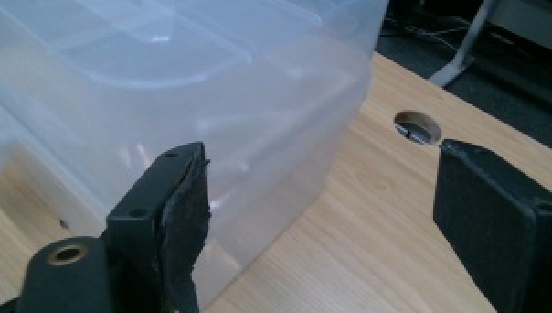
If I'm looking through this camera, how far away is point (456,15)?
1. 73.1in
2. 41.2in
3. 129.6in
1. 73.1in

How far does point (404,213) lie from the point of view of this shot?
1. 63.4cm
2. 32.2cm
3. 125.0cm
2. 32.2cm

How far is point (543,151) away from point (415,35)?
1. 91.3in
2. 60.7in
2. 60.7in

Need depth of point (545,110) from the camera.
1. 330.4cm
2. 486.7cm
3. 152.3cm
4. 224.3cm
3. 152.3cm

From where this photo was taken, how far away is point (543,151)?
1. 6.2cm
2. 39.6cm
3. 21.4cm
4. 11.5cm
2. 39.6cm

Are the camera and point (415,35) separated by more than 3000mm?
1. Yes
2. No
2. No

